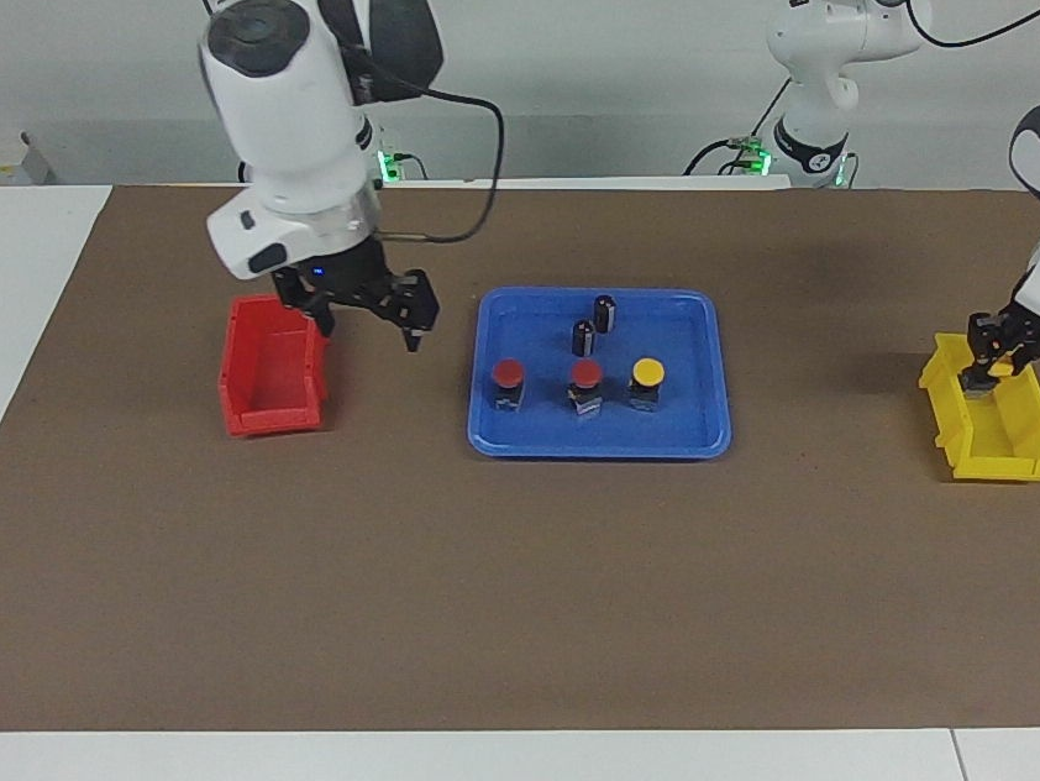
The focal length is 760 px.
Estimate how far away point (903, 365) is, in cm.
105.0
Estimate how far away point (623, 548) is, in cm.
90.0
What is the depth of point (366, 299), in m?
0.69
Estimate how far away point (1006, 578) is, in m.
0.88
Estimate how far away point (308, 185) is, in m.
0.56
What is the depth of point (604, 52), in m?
1.76
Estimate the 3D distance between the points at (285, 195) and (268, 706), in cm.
55.1
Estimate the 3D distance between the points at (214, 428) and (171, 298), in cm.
24.5
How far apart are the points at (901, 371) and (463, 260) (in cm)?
64.9
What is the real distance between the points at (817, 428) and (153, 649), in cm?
82.6
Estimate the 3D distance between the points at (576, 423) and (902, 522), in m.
0.42
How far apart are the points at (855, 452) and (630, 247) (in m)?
0.44
